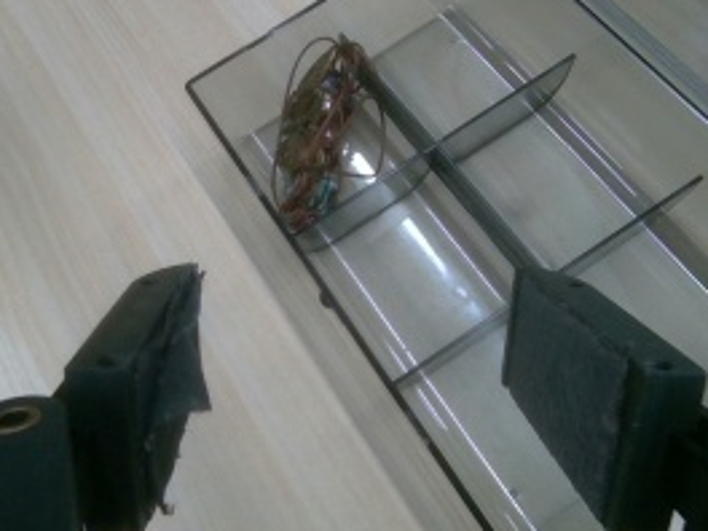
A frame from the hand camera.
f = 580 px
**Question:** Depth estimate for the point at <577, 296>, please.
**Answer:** roughly 9.2 cm

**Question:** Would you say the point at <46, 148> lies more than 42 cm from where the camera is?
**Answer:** nope

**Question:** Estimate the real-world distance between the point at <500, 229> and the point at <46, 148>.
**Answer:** roughly 19.2 cm

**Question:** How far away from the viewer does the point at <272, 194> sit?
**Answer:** roughly 22.7 cm

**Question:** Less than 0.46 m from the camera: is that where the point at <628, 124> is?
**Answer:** yep

